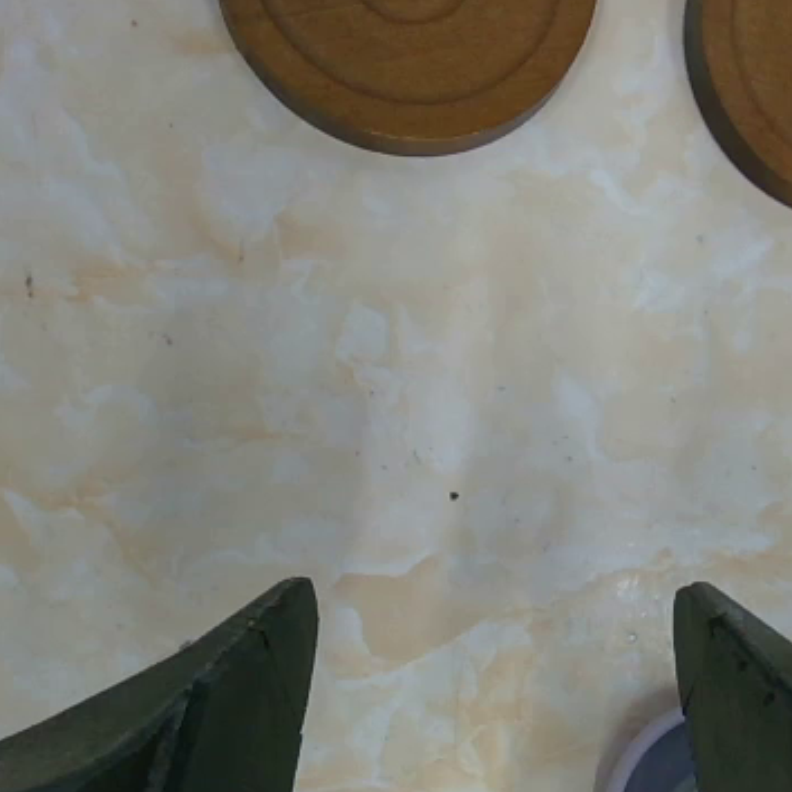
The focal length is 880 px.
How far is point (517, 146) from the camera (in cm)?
25.9
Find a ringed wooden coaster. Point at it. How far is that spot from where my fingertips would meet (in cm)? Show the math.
Where the fingertips would meet: pixel (495, 606), depth: about 14.9 cm
Ringed wooden coaster: pixel (406, 54), depth: about 24.5 cm
Ahead = object depth - fingertip depth = 24.5 - 14.9 = 9.6 cm
Right of the fingertips: about -2.5 cm
Down from the fingertips: about -14.3 cm
Straight-line distance = sqrt(ahead^2 + right^2 + down^2) = sqrt(9.6^2 + (-2.5)^2 + (-14.3)^2) = 17.4 cm
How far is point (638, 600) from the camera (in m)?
0.26
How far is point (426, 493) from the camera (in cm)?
25.2
